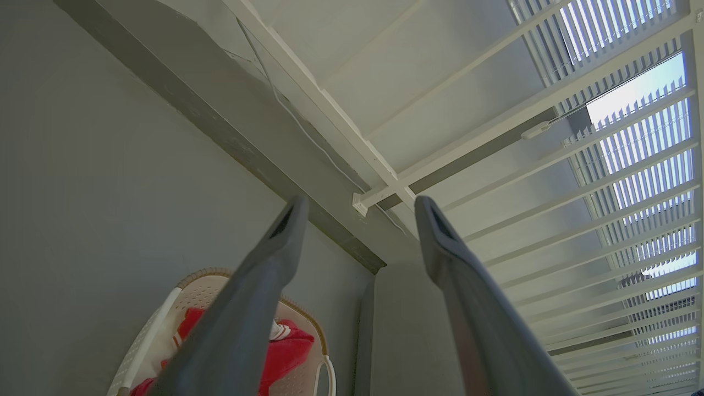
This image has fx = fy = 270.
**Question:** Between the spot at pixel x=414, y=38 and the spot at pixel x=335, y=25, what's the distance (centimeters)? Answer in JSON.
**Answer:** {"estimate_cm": 25.5}

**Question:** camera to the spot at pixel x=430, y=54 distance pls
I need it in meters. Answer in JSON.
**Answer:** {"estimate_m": 0.869}

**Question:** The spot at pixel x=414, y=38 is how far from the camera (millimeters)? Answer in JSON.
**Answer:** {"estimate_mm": 845}

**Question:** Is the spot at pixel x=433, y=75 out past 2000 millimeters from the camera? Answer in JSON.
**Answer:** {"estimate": false}

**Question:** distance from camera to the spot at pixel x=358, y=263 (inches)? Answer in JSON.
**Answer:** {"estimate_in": 36.3}

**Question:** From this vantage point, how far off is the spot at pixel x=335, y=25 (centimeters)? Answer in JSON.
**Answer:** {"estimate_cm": 84.0}

